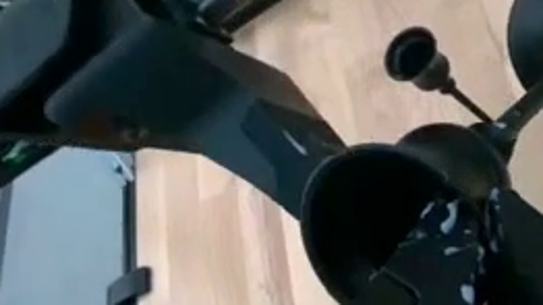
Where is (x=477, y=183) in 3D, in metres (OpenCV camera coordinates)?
(0.033, 0.005, 0.104)

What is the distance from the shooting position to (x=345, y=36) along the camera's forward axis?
0.640 m

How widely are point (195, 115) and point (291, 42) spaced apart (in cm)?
56.7

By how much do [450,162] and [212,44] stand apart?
2.11 inches

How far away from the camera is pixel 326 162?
0.118m

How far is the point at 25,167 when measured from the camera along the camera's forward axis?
3.152 ft

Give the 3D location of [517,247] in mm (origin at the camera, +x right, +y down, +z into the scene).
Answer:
(30, 12, 78)

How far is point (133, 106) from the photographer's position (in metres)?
0.130

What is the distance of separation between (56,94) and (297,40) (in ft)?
1.864

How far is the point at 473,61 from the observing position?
52.7cm

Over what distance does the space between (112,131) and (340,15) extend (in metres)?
0.545

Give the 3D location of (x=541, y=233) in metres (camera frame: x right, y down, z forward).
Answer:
(0.034, 0.011, 0.081)

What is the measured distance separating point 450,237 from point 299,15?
2.079 ft

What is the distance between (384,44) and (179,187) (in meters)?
0.267

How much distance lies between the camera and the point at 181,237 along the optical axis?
0.696m

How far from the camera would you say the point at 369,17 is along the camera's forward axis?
2.052ft

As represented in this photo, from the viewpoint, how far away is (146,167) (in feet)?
2.553

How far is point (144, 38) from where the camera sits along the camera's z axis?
0.125 metres
